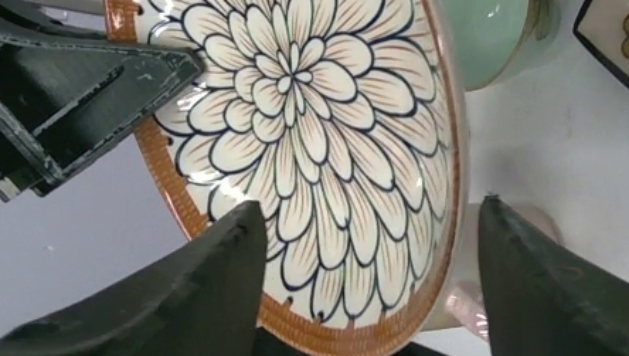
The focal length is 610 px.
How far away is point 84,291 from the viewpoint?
2.863 feet

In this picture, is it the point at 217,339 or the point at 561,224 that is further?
the point at 561,224

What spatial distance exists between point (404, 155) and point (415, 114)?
0.015 meters

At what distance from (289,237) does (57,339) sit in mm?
177

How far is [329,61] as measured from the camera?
0.208m

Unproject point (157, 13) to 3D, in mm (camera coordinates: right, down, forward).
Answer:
(-68, -73, 273)

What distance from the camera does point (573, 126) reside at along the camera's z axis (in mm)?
422

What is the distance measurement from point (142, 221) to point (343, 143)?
0.733 metres

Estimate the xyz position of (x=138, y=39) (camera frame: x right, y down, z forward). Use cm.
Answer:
(-8.0, -6.4, 28.6)

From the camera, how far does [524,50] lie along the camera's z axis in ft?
1.296

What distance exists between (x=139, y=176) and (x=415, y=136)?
2.499 feet

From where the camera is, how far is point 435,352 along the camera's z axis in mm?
569

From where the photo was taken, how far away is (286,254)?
0.819 ft

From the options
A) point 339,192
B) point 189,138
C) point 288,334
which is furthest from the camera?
point 189,138

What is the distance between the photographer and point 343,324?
226 mm

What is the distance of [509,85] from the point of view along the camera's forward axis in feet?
1.584

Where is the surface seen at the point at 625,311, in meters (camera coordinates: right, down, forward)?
(0.041, 0.018, 0.077)

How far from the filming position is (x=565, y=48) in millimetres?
428

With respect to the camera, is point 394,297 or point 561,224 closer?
point 394,297

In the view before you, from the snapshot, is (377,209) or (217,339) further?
(377,209)

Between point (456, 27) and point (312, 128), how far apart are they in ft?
0.974

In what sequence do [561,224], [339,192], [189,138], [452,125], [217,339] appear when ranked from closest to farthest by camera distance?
[217,339], [452,125], [339,192], [189,138], [561,224]

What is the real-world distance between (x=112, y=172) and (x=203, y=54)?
0.653 meters
